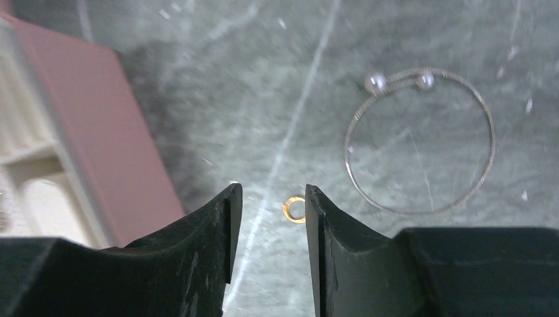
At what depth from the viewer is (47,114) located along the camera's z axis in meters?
0.15

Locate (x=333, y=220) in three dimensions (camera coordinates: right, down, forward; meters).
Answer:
(0.016, 0.021, 0.094)

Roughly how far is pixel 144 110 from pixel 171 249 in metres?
0.20

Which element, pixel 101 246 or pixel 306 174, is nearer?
pixel 101 246

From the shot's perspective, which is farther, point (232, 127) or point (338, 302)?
point (232, 127)

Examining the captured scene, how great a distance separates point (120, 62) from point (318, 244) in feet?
0.76

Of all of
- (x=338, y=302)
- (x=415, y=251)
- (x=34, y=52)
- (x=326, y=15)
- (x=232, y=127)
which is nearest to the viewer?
(x=415, y=251)

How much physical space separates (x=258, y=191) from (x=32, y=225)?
14.6 centimetres

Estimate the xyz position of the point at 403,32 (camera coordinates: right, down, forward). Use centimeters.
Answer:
(8.6, -9.0, 20.5)

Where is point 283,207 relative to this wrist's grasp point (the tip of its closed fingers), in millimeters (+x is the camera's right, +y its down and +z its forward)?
(4, 23, 88)

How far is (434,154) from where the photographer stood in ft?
0.71

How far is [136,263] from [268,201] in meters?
0.19

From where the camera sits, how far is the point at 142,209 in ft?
0.65

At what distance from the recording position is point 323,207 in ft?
0.35

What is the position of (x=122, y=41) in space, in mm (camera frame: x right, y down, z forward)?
(-132, -94, 230)

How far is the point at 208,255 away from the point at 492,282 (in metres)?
0.07

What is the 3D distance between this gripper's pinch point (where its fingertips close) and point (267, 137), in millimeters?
87

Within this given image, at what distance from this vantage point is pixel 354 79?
21.4 centimetres

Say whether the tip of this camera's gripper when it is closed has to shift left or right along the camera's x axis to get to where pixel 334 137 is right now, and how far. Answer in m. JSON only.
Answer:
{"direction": "right", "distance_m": 0.045}

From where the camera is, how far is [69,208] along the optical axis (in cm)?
16.3

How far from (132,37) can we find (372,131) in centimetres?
20.5

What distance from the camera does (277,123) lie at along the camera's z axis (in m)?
0.23

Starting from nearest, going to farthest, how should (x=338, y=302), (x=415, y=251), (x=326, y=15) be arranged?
(x=415, y=251) < (x=338, y=302) < (x=326, y=15)

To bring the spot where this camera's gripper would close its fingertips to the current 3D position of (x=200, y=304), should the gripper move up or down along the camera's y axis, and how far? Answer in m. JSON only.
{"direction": "down", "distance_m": 0.021}

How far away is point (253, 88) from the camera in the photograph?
224mm

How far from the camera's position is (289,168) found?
23.1cm

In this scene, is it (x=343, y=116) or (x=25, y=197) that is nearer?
(x=25, y=197)
